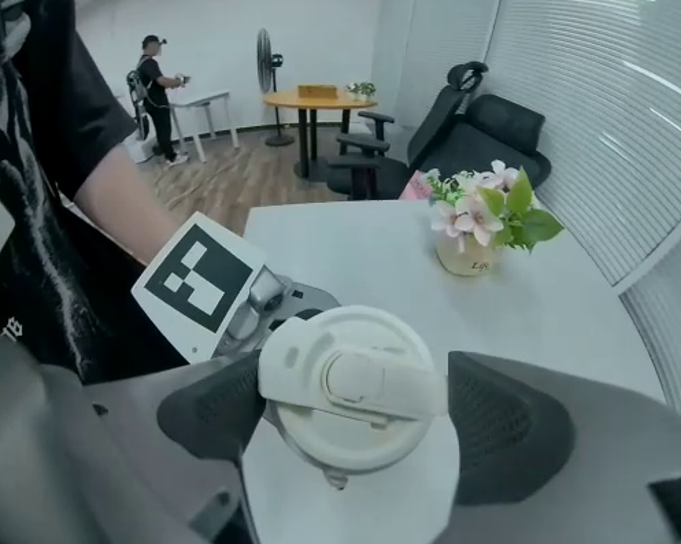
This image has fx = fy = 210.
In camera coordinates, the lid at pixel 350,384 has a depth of 0.087 m.
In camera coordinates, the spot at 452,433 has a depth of 0.215 m.
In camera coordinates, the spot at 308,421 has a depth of 0.084 m.
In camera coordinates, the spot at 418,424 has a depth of 0.079 m.
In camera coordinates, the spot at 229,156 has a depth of 2.253 m.
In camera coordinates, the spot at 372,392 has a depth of 0.086 m.
